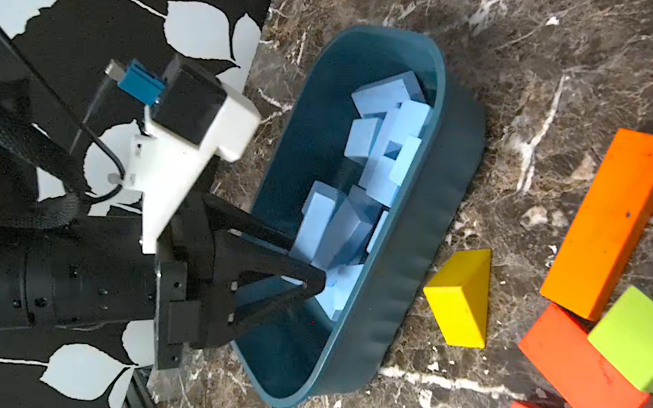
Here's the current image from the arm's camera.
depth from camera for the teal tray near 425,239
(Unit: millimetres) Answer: 284
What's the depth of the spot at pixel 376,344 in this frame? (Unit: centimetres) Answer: 29
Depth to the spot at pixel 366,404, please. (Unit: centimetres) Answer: 32
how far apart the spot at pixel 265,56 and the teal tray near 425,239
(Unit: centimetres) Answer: 43
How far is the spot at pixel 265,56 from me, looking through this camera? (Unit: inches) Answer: 25
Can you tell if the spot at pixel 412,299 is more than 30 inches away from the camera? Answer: No
